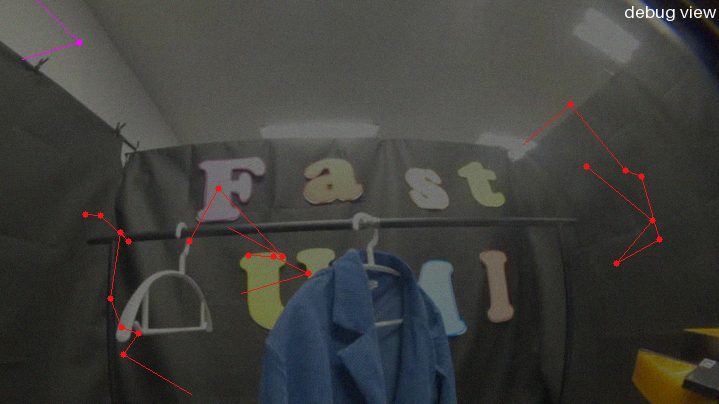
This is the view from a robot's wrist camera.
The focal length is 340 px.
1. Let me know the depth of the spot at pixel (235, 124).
about 2.82 metres
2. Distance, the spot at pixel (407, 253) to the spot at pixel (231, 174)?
about 0.76 metres
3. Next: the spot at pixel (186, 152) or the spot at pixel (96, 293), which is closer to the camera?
the spot at pixel (96, 293)
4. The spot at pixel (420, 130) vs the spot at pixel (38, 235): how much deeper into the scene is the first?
about 2.51 metres
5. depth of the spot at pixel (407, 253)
about 1.12 metres
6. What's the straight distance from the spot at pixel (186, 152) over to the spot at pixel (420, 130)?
about 2.33 metres
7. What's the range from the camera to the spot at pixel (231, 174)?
about 1.26 metres
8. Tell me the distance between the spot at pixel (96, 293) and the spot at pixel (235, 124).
about 2.33 metres
